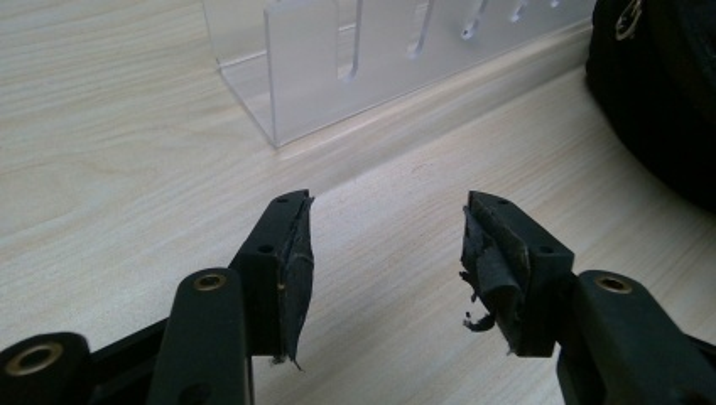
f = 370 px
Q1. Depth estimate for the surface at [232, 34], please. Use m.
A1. ~0.189 meters

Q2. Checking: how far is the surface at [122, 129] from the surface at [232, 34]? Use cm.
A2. ~7.2 centimeters

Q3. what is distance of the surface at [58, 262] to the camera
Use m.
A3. ~0.133 meters

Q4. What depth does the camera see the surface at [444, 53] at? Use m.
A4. ~0.193 meters

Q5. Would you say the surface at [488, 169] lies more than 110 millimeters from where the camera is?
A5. yep

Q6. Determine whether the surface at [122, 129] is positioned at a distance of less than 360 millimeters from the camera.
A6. yep

